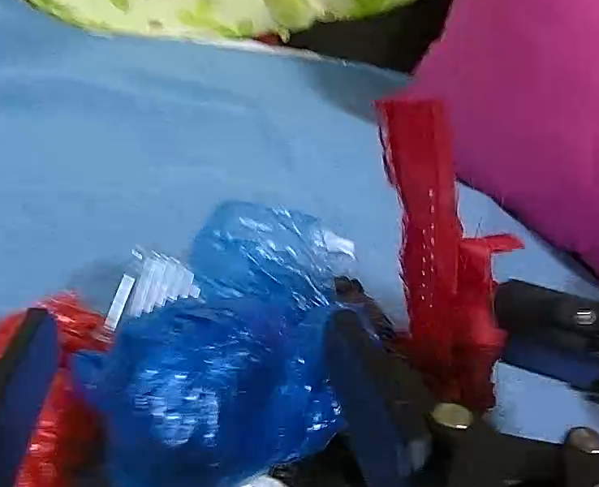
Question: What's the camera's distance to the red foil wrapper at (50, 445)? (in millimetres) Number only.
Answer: 144

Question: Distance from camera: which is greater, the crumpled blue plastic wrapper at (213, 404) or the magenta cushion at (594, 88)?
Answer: magenta cushion

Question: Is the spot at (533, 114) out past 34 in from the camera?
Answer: no

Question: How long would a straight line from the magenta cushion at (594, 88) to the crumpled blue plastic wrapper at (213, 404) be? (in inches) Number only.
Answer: 17.0

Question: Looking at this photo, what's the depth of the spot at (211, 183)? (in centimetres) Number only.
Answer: 33.5

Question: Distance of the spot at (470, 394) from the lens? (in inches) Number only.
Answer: 7.8

